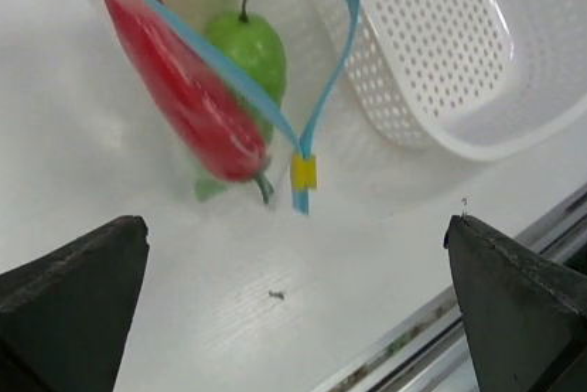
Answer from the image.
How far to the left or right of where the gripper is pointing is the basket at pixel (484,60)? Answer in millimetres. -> 159 millimetres right
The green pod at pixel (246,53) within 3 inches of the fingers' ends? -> no
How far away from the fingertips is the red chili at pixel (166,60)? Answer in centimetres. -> about 11.0 centimetres
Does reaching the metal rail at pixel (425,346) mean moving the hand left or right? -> right
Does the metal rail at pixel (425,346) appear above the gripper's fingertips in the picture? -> no
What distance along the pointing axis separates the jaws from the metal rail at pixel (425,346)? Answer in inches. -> about 3.2 inches
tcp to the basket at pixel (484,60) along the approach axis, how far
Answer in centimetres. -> about 31.2 centimetres
